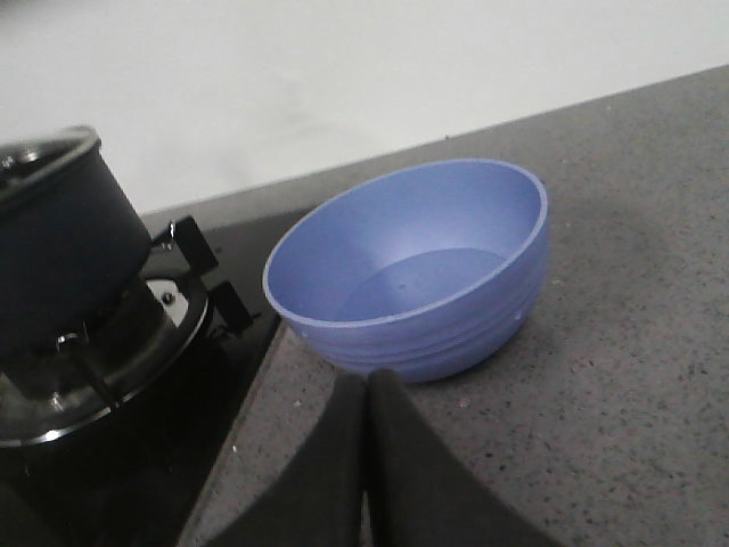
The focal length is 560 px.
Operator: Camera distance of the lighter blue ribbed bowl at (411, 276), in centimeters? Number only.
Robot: 34.9
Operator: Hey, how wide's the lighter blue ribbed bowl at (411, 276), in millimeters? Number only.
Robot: 123
